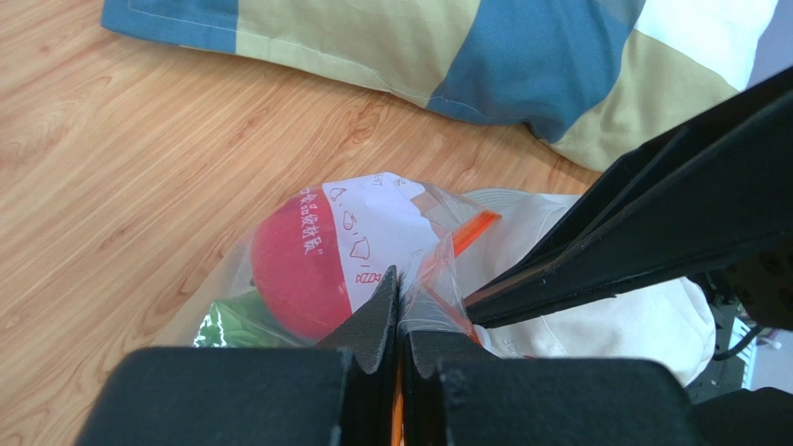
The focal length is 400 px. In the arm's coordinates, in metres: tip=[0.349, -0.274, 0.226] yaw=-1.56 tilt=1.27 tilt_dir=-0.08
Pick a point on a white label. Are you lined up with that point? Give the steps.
White label: pixel (372, 223)
Spot straight below the gripper: (330, 340)
Error right in the image ≈ -0.009 m (as if seen from straight overhead; perspective puts the point's pixel right of the landing spot)
Error up in the image ≈ 0.024 m
Image right, in the arm's axes = (cos(yaw), sin(yaw)) = (cos(-1.56), sin(-1.56)) = (0.011, -1.000)
Image up, in the arm's axes = (-sin(yaw), cos(yaw)) = (1.000, 0.011)
Move = error right × image right + error up × image up = -0.009 × (0.011, -1.000) + 0.024 × (1.000, 0.011) = (0.024, 0.009) m
Goal = tip + move = (0.349, -0.274) + (0.024, 0.009) = (0.373, -0.265) m
Length of the move = √(0.024² + 0.009²) = 0.026 m
Lined up (within 0.02 m)? 0.026 ≥ 0.02, so no
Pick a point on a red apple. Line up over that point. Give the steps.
Red apple: pixel (297, 269)
Spot straight below the gripper: (330, 340)
Error right in the image ≈ -0.036 m
Error up in the image ≈ 0.008 m
Image right, in the arm's axes = (cos(yaw), sin(yaw)) = (cos(-1.56), sin(-1.56)) = (0.011, -1.000)
Image up, in the arm's axes = (-sin(yaw), cos(yaw)) = (1.000, 0.011)
Move = error right × image right + error up × image up = -0.036 × (0.011, -1.000) + 0.008 × (1.000, 0.011) = (0.008, 0.036) m
Goal = tip + move = (0.349, -0.274) + (0.008, 0.036) = (0.357, -0.238) m
Length of the move = √(0.008² + 0.036²) = 0.037 m
Lined up before moving (within 0.02 m)? 0.037 ≥ 0.02, so no
